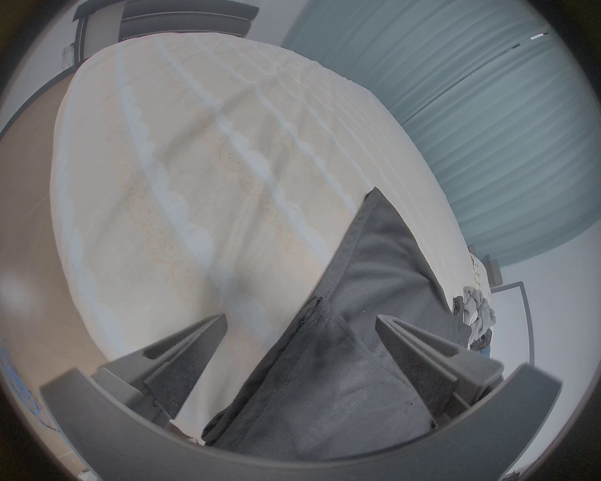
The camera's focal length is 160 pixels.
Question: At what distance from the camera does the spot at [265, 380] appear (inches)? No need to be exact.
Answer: I'd say 3 in.

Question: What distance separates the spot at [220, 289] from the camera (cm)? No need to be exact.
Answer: Roughly 9 cm from the viewpoint.

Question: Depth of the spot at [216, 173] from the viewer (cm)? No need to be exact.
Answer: Somewhere near 11 cm.

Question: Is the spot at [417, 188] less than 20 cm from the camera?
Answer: No

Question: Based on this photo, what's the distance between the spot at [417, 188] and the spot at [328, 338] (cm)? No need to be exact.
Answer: Straight line: 50 cm.

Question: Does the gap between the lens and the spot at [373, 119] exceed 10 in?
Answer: Yes

